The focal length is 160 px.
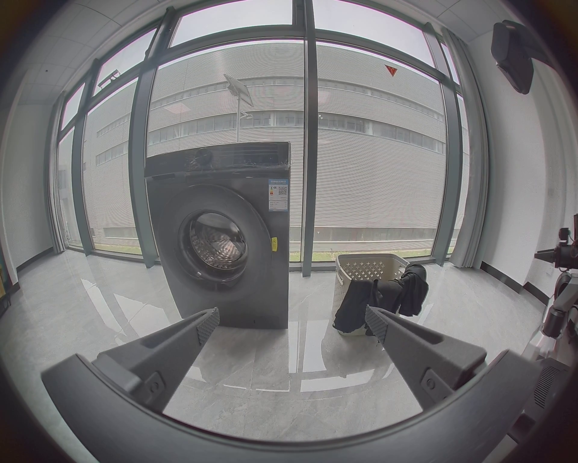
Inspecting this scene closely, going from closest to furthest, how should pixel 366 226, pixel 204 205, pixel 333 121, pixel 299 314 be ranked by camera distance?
pixel 204 205, pixel 299 314, pixel 333 121, pixel 366 226

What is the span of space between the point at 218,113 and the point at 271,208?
105.7 cm

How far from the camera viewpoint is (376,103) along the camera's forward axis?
931 mm

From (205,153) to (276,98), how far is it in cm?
89.8

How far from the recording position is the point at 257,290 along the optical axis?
24.60 inches

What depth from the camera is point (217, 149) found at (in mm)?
466

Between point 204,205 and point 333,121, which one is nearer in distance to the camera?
point 204,205

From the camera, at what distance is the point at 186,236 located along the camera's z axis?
57.2 cm

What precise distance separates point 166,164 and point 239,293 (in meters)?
0.594

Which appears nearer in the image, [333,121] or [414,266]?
[414,266]

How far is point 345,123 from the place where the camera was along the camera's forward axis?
3.280ft

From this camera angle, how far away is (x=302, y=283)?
111.9cm

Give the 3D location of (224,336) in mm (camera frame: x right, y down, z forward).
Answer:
(-318, 523, 650)

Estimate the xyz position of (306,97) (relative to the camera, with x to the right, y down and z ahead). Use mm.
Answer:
(124, -944, 890)

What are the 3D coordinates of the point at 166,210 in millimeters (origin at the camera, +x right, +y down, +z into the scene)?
(-476, -80, 516)

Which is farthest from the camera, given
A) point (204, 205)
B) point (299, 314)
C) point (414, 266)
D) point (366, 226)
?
point (366, 226)

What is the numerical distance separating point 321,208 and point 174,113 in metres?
1.497

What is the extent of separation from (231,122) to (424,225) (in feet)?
6.506

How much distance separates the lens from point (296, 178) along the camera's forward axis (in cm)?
111.1

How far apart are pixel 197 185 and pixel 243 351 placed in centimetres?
71.9

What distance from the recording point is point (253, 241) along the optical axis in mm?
557

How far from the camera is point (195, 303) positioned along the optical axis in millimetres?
651

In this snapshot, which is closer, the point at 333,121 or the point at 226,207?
the point at 226,207
